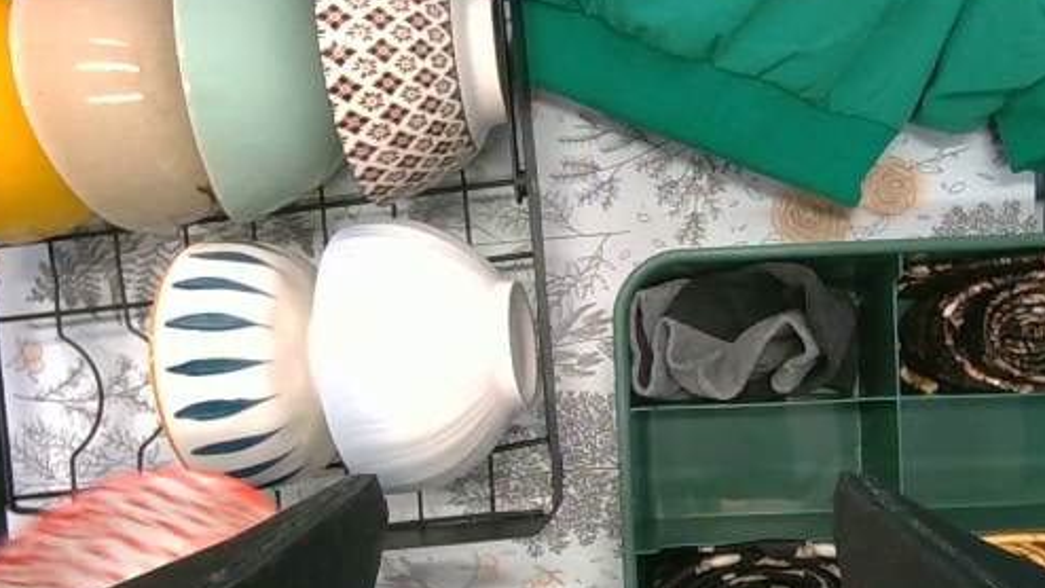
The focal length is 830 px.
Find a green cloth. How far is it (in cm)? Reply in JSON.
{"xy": [766, 17], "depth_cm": 36.2}
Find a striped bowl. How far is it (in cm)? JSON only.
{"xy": [240, 407], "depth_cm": 31.6}
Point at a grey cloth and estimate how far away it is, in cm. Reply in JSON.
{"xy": [747, 333], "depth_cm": 36.3}
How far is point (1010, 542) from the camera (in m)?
0.345
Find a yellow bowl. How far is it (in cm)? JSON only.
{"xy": [1, 187], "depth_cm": 33.8}
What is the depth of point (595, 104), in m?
0.397
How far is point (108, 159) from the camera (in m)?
0.323
